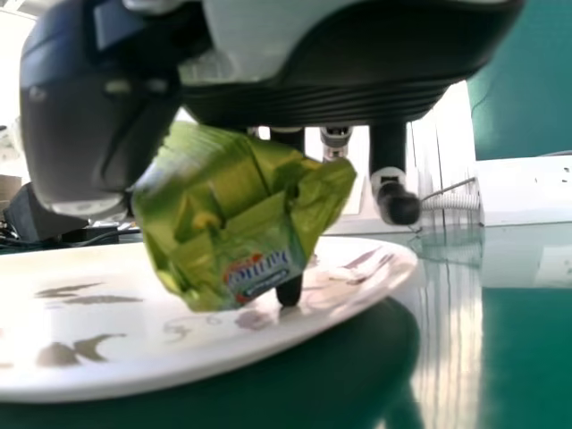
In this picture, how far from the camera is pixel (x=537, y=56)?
17.2 inches

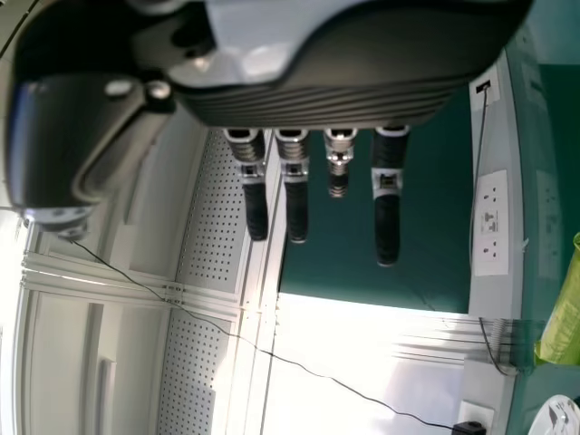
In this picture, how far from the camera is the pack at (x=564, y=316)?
7.7 inches

